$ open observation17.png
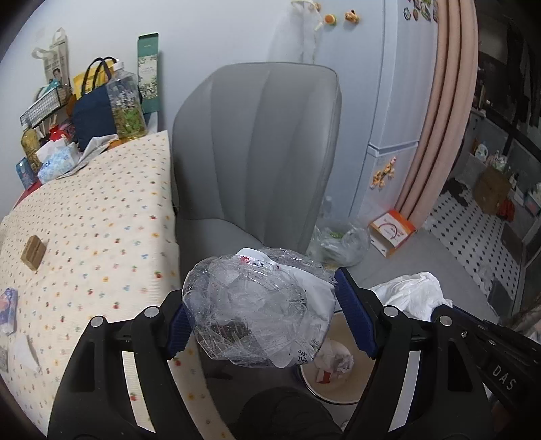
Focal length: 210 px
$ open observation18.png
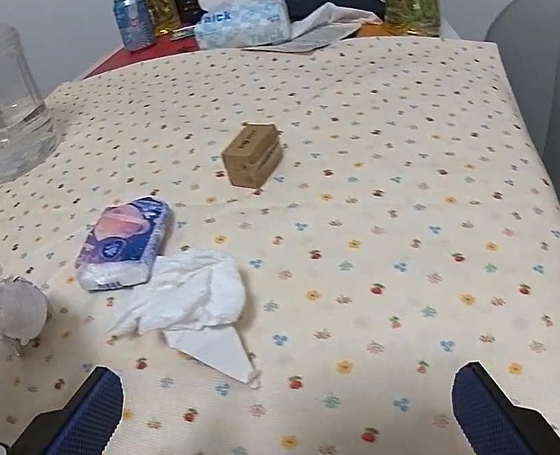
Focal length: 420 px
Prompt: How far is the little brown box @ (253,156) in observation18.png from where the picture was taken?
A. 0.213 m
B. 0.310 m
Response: B

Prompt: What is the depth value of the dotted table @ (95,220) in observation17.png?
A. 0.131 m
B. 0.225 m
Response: B

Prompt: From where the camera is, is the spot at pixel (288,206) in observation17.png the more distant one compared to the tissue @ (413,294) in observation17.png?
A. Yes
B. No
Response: A

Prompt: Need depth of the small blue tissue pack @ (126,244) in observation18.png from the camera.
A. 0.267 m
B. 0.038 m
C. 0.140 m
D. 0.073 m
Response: A

